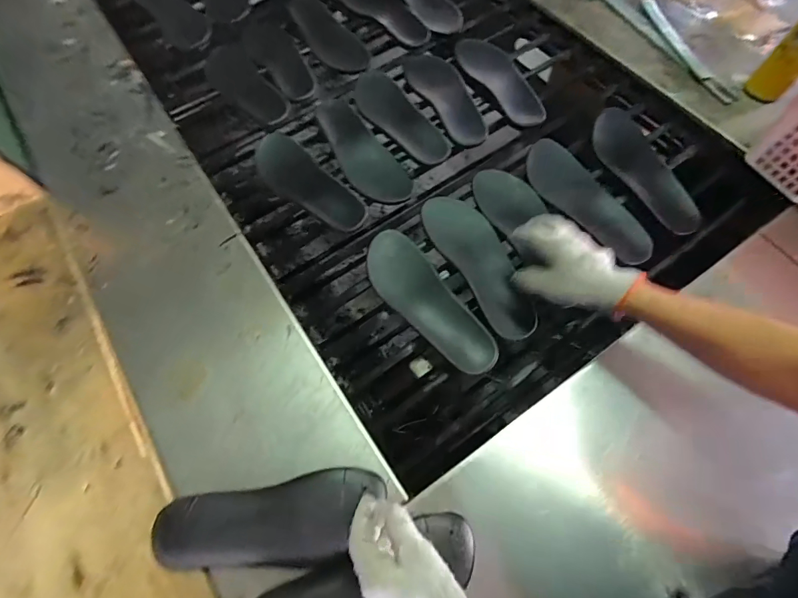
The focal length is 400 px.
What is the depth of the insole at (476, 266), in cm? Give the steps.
Opposite edges: (435, 197), (532, 333)
True size ≈ 26.7 cm
Size in the image = sqrt((532 - 435)^2 + (333 - 197)^2) = 167 px
Depth = focal length * true size / size in the image = 400 * 26.7 / 167 = 64.0 cm
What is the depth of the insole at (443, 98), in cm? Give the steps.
Opposite edges: (413, 55), (481, 143)
True size ≈ 21.5 cm
Size in the image = sqrt((481 - 413)^2 + (143 - 55)^2) = 111 px
Depth = focal length * true size / size in the image = 400 * 21.5 / 111 = 77.5 cm
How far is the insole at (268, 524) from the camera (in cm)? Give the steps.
Opposite edges: (151, 543), (385, 496)
True size ≈ 28.2 cm
Size in the image = sqrt((385 - 151)^2 + (543 - 496)^2) = 239 px
Depth = focal length * true size / size in the image = 400 * 28.2 / 239 = 47.2 cm
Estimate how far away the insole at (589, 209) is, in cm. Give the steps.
Opposite edges: (530, 148), (643, 262)
True size ≈ 26.7 cm
Size in the image = sqrt((643 - 530)^2 + (262 - 148)^2) = 161 px
Depth = focal length * true size / size in the image = 400 * 26.7 / 161 = 66.3 cm
